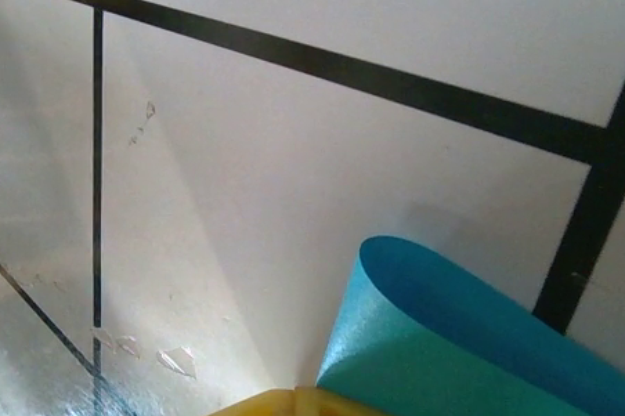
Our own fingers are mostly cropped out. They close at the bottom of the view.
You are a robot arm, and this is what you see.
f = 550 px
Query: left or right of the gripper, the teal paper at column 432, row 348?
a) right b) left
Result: a)
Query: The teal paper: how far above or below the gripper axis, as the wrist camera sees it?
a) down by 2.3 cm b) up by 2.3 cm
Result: b)
